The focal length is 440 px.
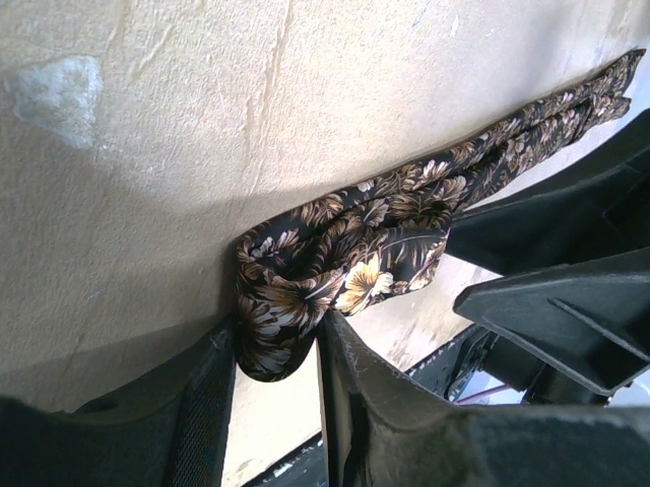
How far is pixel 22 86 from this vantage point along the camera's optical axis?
0.237 feet

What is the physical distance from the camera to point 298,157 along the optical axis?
0.14 meters

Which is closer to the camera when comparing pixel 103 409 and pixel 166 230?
pixel 103 409

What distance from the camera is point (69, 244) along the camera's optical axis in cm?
9.1

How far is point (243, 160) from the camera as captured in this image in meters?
0.12

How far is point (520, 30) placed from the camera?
8.90 inches

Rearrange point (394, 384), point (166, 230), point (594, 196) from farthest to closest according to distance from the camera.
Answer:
point (594, 196)
point (166, 230)
point (394, 384)

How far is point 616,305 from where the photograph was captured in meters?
0.18

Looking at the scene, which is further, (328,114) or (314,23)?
(328,114)

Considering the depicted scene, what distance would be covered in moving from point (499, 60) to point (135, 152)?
195 millimetres

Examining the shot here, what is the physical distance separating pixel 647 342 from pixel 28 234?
216 millimetres

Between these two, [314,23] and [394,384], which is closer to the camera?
[394,384]

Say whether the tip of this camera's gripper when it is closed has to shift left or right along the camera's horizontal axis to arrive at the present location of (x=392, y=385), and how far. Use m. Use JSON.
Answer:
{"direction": "right", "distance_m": 0.027}

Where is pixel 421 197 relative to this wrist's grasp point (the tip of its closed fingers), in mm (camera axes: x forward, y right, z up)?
(52, 57, 47)

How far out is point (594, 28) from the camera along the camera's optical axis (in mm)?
332

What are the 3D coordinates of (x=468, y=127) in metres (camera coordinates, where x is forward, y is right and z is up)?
(0.231, 0.075, 0.061)

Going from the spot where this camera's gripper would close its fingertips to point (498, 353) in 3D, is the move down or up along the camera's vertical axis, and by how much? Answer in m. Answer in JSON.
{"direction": "down", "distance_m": 0.108}

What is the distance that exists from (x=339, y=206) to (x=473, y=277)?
268 millimetres

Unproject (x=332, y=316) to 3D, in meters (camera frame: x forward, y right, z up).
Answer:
(0.139, 0.002, -0.023)

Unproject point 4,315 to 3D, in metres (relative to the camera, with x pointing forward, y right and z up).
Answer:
(0.087, -0.067, -0.015)

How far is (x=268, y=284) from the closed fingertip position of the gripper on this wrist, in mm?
25

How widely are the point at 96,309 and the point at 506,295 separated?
145mm

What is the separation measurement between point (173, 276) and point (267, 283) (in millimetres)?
27

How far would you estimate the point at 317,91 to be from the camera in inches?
5.11

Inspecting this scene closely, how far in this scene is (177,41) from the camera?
0.09 metres

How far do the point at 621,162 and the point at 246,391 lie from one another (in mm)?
192

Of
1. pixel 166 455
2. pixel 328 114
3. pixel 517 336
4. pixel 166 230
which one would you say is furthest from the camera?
pixel 517 336
